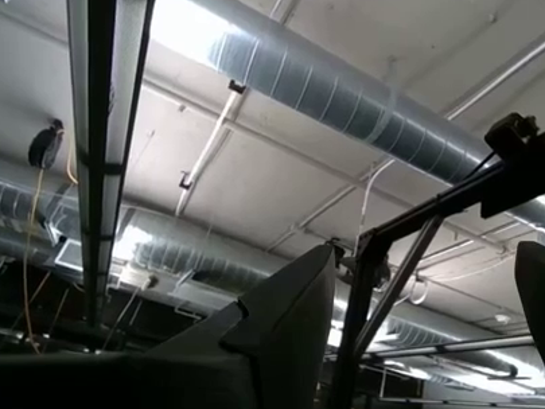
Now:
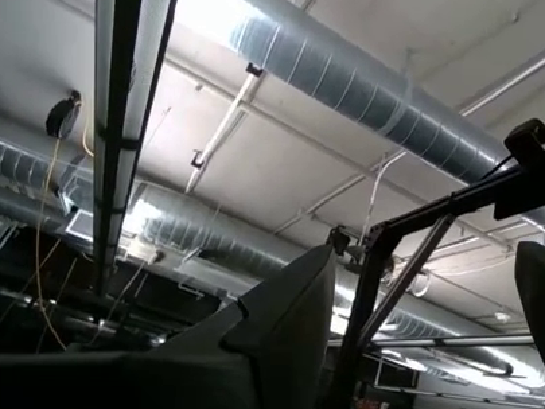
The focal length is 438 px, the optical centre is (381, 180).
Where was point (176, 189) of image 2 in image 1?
[166, 212]
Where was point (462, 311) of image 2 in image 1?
[462, 315]
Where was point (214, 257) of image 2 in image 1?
[209, 279]
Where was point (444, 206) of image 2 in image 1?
[431, 208]
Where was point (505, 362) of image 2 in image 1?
[508, 364]
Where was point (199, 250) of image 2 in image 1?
[193, 273]
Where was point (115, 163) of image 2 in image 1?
[99, 189]
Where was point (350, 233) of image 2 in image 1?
[345, 245]
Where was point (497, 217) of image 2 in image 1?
[484, 216]
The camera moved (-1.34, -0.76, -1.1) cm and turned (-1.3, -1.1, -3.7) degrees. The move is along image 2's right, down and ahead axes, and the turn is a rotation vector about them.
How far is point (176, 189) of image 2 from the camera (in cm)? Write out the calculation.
Match in image 1: (166, 212)
Lens distortion: small
Corrected for the turn = (166, 212) rotated by (1.3, 1.1, 3.7) degrees = (175, 188)
Parallax in x = 175 - 176 = -1 px, too small to triangulate
Estimated depth: about 471.1 cm
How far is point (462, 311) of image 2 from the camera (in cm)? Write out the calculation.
Match in image 1: (462, 315)
Lens distortion: small
Corrected for the turn = (462, 315) rotated by (1.3, 1.1, 3.7) degrees = (462, 310)
Parallax in y = 310 - 311 = -1 px, too small to triangulate
Estimated depth: about 553.0 cm
